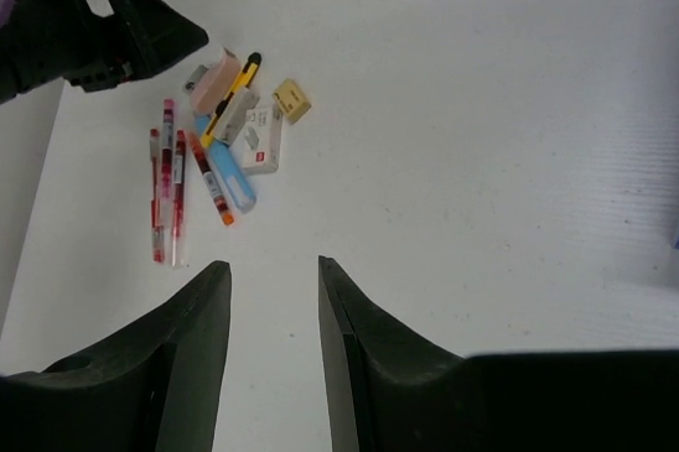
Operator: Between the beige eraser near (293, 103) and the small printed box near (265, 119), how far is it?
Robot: 32 mm
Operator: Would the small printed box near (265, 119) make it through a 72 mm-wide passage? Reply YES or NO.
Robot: YES
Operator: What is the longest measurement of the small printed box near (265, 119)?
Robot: 58 mm
